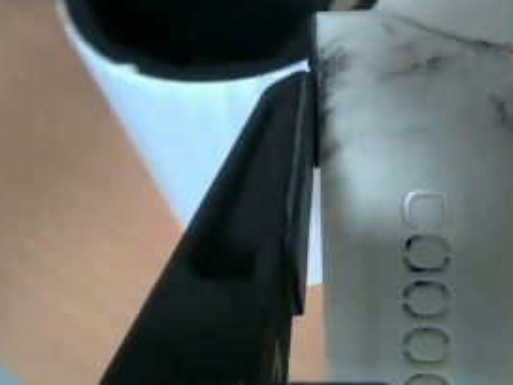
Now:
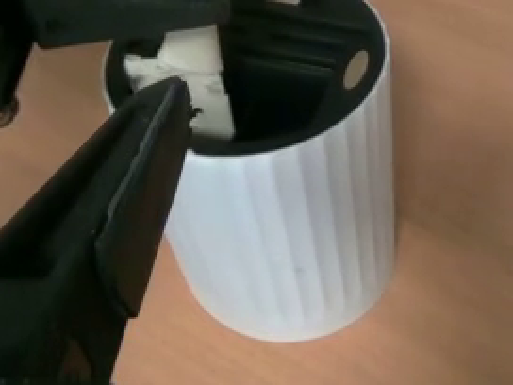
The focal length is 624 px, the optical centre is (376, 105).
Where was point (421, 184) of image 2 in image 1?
hidden
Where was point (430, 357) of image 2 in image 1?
hidden
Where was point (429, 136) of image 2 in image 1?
hidden
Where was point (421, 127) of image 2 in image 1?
hidden
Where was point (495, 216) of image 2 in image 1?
hidden
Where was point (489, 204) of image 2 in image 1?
hidden
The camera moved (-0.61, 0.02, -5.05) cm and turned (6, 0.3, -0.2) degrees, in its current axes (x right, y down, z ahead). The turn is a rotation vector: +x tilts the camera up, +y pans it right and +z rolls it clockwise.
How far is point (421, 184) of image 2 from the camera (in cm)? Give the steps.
Same point in image 1: hidden, so can't triangulate
Estimated depth ≈ 50.0 cm
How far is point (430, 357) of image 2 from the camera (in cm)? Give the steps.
Same point in image 1: hidden, so can't triangulate
Estimated depth ≈ 40.6 cm
